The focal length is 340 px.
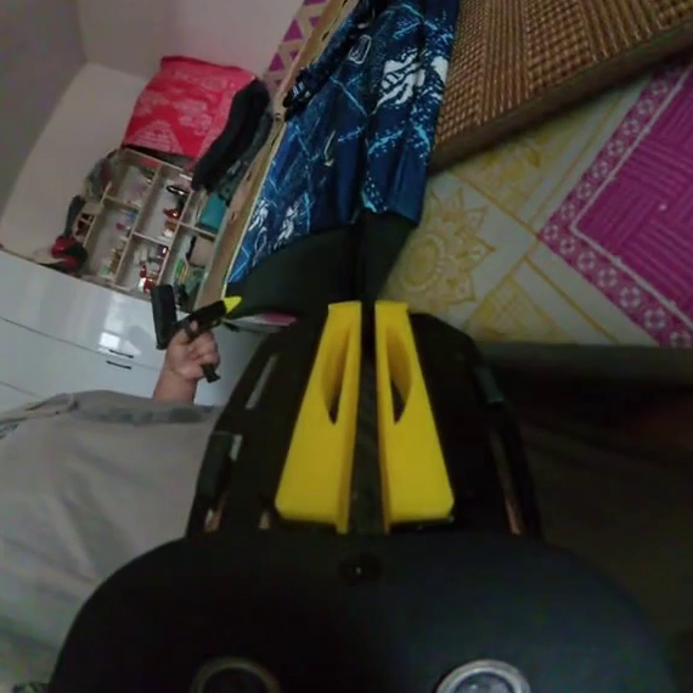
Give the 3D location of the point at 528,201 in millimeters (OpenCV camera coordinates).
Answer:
(110, -86, 177)

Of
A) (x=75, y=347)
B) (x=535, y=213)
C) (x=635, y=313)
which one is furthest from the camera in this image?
(x=75, y=347)

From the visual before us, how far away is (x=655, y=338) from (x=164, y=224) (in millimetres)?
3679

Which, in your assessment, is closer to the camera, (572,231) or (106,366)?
(572,231)

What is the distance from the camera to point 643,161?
11.3 cm

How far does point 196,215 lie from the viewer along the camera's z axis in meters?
3.17

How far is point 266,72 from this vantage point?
2.59m

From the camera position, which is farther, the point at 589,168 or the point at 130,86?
the point at 130,86

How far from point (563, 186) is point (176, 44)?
393.4 cm

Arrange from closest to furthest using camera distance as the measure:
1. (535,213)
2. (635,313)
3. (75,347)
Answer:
(635,313) < (535,213) < (75,347)

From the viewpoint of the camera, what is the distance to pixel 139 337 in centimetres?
257.7

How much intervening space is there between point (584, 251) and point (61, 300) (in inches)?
126.99

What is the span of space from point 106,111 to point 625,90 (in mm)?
4505

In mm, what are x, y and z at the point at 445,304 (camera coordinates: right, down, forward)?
(68, -28, 231)

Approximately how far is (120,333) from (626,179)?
10.199 feet

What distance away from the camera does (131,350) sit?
2.57 m

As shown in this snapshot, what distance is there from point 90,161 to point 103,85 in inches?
37.81

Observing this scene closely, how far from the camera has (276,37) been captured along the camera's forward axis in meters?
2.14

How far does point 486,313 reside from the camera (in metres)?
0.20

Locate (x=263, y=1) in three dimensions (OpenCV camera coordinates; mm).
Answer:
(-715, -2611, 1764)

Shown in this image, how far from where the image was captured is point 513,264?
0.18m

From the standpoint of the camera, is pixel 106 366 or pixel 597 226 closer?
pixel 597 226

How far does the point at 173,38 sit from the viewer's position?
2200mm
